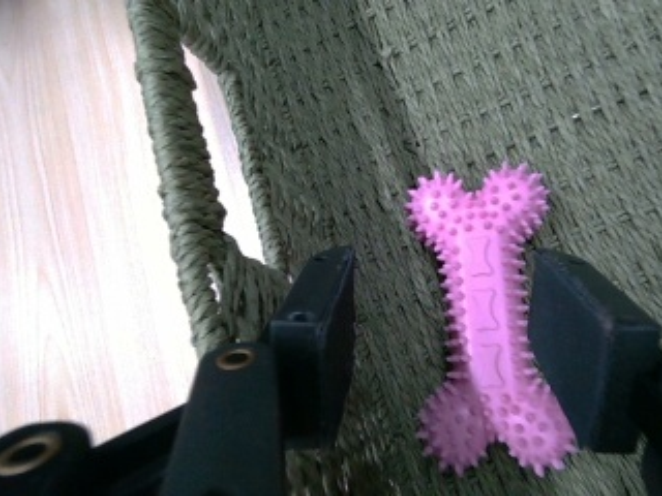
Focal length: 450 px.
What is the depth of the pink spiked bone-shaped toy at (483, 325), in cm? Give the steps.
Actual span ≈ 9.2 cm
Endpoints: (469, 192), (496, 439)
Span in pixels = √((496 − 469)² + (439 − 192)²) = 248 px
Depth = focal length × actual span ÷ span in pixels = 450 × 9.2 ÷ 248 = 16.7 cm
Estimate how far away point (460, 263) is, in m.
0.17
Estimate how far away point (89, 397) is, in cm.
23.9
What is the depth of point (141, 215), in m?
0.25
